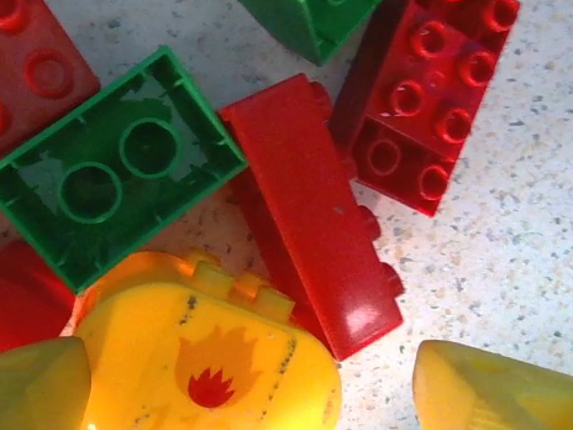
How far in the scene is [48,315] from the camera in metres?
0.09

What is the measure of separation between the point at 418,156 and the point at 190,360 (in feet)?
0.25

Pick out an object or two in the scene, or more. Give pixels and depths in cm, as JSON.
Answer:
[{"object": "upturned green brick", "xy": [114, 177], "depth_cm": 9.9}]

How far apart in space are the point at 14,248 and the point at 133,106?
0.04m

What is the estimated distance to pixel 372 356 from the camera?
0.15 metres

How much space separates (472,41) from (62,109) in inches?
4.09

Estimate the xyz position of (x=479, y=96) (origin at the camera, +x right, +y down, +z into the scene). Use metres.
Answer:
(0.051, -0.032, 0.131)

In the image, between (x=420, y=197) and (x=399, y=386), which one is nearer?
(x=420, y=197)

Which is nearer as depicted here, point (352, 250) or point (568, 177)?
point (352, 250)

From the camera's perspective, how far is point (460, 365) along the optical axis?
0.08 meters

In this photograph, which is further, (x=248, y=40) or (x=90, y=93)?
(x=248, y=40)

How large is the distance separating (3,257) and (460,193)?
0.13 m

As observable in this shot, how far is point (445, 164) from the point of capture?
130 mm

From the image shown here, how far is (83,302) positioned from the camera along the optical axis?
105 mm

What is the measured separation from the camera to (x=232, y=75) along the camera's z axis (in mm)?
127

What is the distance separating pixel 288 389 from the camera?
10.9cm

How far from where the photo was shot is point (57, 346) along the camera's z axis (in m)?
0.08

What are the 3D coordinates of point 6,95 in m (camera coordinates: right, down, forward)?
(-0.056, -0.024, 0.090)
